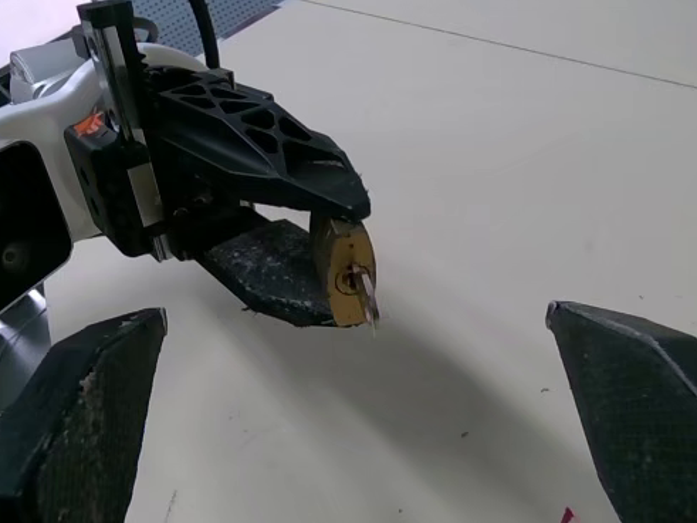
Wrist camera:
Depth-wise, which is further back, the spot at (90, 80) or the key at pixel (361, 290)?
Answer: The spot at (90, 80)
Determine the distance from the spot at (359, 185) to the key at pixel (361, 290). Answer in millimetres.
Answer: 23 mm
Compute the depth of the spot at (359, 185) in camera coordinates. Answer in millimetres.
Answer: 118 mm
Say how far the spot at (110, 353) is from the spot at (357, 209). Answer in millimetres.
Answer: 57 mm
How far apart are the spot at (264, 311) and the spot at (90, 80) in real space, point to point (millimetres)?
Answer: 89 mm
camera to the spot at (74, 84) distance pls
Answer in millimetres.
Answer: 159 mm
Is the spot at (357, 209) farther from the camera than the spot at (110, 353)? Yes or no?
Answer: Yes
